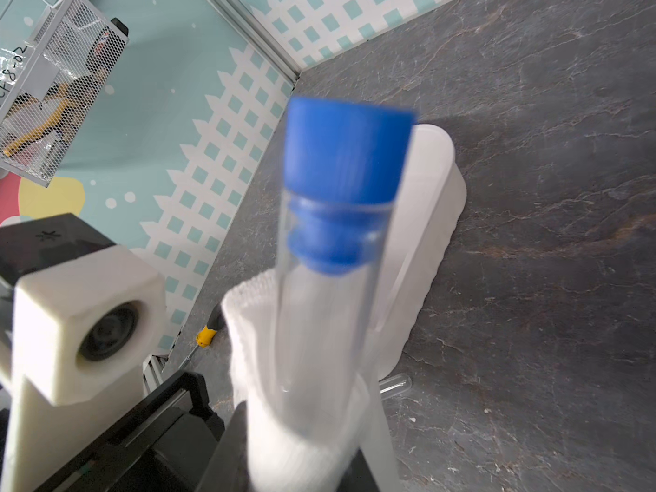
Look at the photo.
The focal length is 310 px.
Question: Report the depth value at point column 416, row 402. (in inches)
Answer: 11.2

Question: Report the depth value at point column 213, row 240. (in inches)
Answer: 28.8

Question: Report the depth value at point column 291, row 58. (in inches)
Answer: 30.3

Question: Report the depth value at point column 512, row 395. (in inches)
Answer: 9.7

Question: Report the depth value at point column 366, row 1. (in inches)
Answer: 22.3

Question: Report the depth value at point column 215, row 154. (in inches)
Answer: 27.8

